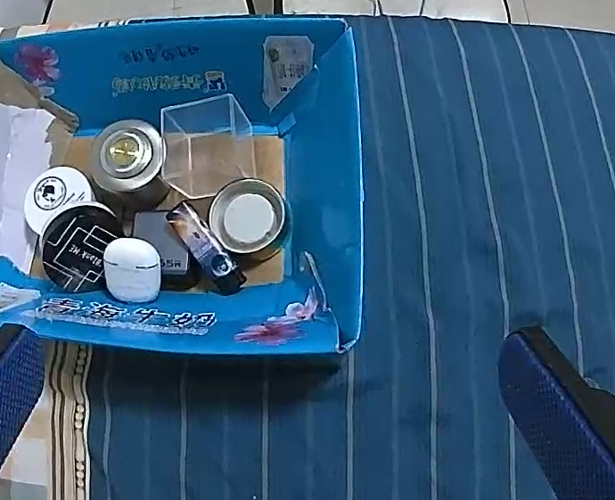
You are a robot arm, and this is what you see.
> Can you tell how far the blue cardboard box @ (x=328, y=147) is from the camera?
Roughly 0.407 meters.
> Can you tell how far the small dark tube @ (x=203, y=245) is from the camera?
Roughly 0.431 meters.
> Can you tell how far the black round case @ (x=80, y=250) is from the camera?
Roughly 0.426 meters.
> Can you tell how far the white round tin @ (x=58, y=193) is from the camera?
Roughly 0.446 meters.
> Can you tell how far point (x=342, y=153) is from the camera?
Roughly 0.385 meters.
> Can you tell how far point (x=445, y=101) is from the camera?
Roughly 0.506 meters.
